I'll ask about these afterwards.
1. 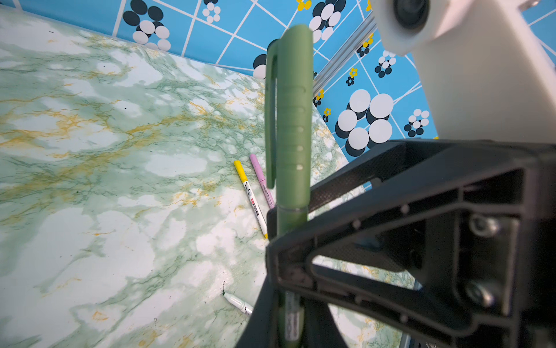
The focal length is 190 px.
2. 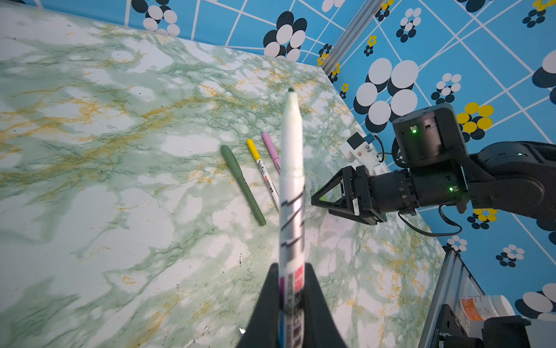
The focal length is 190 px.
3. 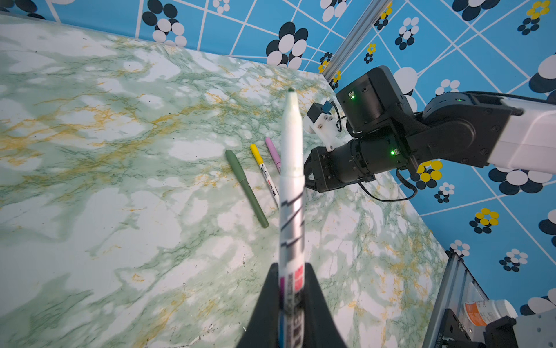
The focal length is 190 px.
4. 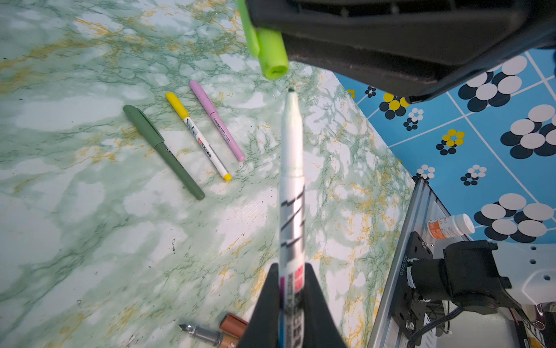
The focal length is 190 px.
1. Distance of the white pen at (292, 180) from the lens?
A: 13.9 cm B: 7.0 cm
B
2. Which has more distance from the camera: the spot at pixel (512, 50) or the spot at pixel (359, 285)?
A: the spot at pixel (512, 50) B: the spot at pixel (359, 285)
B
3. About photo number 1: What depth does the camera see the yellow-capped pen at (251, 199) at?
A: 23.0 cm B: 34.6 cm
B
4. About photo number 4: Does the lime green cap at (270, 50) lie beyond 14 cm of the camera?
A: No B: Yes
A
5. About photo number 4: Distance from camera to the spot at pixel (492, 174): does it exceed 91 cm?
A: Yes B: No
B
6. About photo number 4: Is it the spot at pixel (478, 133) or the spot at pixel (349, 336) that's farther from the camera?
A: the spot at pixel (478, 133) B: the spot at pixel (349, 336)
A
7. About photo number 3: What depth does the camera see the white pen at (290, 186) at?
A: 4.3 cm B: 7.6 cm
B
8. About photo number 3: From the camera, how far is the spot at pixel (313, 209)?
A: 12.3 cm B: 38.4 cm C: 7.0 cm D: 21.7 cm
B
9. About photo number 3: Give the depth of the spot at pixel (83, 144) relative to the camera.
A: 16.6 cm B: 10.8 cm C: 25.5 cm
C
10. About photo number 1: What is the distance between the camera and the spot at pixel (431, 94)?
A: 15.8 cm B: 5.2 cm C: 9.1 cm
C
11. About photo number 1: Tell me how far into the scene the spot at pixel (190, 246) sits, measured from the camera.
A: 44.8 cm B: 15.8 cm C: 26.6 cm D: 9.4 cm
C
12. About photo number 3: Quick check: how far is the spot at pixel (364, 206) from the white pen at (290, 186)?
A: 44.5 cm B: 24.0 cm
A
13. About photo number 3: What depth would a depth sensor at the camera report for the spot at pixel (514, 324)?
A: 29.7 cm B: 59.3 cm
A
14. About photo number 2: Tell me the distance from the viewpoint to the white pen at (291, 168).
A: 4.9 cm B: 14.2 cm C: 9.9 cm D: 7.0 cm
D
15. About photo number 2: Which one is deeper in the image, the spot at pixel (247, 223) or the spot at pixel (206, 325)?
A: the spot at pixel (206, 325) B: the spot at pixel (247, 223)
B
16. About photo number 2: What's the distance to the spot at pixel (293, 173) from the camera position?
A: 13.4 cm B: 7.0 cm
B
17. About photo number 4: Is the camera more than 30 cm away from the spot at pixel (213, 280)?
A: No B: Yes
A
